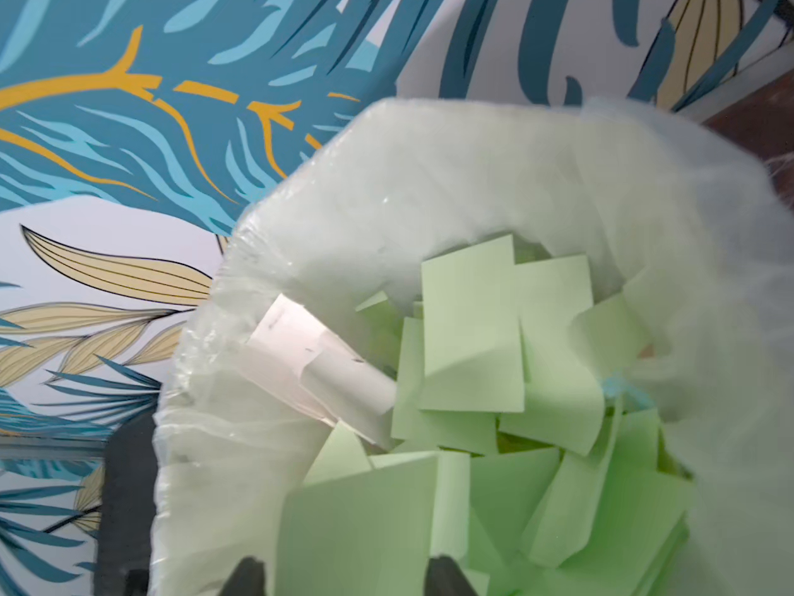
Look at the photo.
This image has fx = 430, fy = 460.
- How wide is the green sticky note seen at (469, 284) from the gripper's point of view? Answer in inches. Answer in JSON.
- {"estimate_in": 1.8}
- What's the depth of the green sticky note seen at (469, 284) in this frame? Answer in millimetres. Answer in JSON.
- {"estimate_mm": 209}
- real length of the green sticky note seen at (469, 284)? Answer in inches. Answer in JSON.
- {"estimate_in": 2.9}
